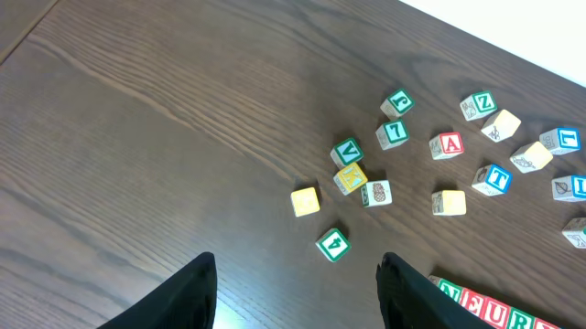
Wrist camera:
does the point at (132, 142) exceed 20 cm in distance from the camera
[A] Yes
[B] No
[A] Yes

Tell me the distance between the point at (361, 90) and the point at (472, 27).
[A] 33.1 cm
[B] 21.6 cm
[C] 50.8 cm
[B] 21.6 cm

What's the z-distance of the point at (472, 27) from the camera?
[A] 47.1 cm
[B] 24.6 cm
[A] 47.1 cm

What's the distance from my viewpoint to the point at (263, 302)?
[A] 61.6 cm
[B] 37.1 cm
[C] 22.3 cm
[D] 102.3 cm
[B] 37.1 cm

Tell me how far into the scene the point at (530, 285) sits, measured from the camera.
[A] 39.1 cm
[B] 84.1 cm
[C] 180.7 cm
[A] 39.1 cm

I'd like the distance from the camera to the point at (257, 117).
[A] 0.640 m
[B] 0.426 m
[B] 0.426 m

